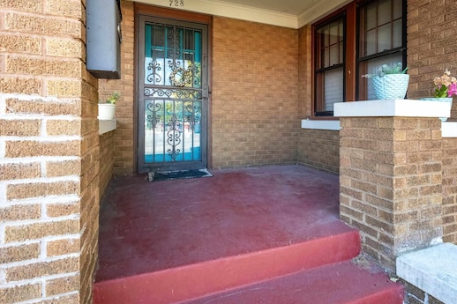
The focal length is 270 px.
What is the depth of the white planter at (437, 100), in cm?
219.7
